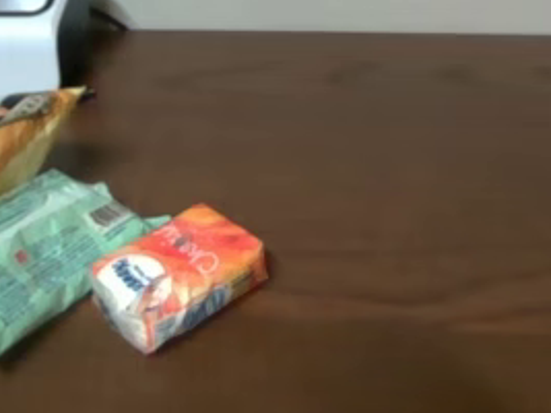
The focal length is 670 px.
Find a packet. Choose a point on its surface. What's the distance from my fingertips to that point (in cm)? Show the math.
Where the fingertips would meet: at (250, 381), depth ≈ 9.5 cm
Packet: at (168, 279), depth ≈ 30.0 cm
Forward = object depth − fingertip depth = 30.0 − 9.5 = 20.5 cm
Right of the fingertips ≈ -3.7 cm
Down from the fingertips ≈ 3.0 cm
Distance = √(forward² + right² + down²) = √(20.5² + (-3.7)² + 3.0²) = 21.0 cm
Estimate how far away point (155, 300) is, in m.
0.29
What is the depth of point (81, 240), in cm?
33.5
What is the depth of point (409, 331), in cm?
30.8
